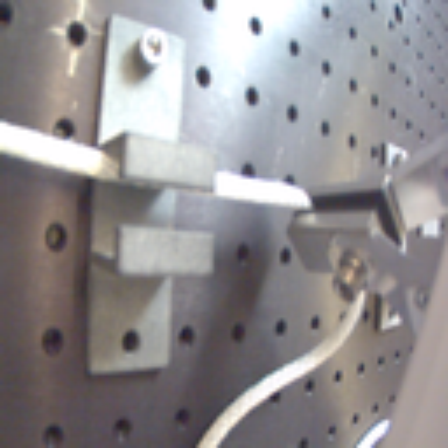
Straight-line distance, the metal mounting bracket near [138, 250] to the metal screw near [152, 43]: 5.7 centimetres.
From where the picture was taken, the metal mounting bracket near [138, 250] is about 9.2 centimetres away.
